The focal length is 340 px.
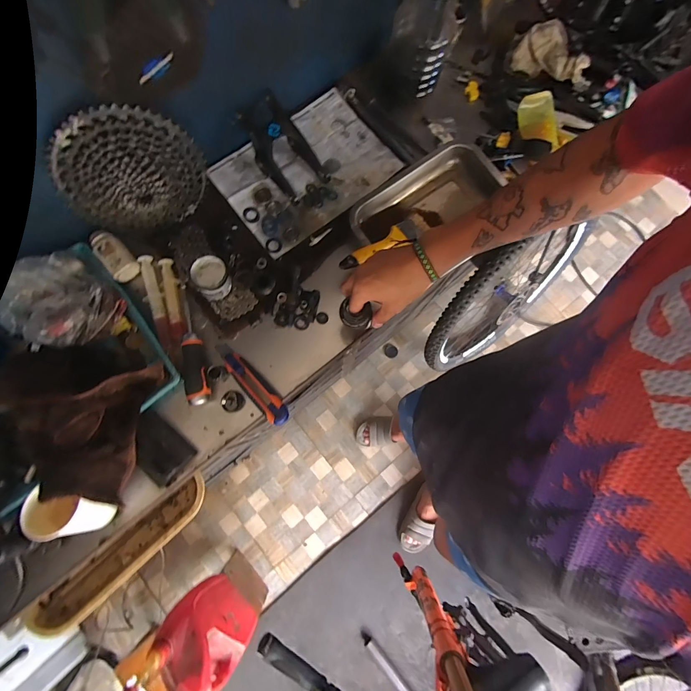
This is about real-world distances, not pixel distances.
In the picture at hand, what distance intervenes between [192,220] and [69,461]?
410mm

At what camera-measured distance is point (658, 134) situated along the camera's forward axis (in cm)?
26.7

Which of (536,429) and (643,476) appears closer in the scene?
(643,476)

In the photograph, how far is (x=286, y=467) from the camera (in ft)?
4.575

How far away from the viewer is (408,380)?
1466mm

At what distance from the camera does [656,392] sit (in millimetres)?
180

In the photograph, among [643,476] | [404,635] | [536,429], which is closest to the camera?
[643,476]

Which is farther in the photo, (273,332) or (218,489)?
(218,489)

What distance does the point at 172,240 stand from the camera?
0.576 metres

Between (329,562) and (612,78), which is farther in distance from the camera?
(329,562)

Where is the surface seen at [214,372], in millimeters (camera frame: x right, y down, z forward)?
(-206, 42, 529)

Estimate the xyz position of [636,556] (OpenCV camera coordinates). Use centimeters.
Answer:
(18.2, 13.2, 20.9)

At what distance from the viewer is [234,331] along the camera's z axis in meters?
0.564

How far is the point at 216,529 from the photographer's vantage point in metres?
1.349

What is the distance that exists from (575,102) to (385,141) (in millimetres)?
384

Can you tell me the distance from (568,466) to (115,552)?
748mm

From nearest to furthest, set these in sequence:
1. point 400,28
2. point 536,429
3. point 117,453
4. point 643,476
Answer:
1. point 643,476
2. point 536,429
3. point 117,453
4. point 400,28

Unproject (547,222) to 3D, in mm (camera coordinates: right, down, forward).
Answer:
(219, -133, 365)

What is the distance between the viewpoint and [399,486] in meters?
1.399

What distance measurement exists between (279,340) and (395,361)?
0.977 m

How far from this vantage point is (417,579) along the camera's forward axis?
927 millimetres

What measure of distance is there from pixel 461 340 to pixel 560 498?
1.241 m

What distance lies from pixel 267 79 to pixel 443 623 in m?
1.160
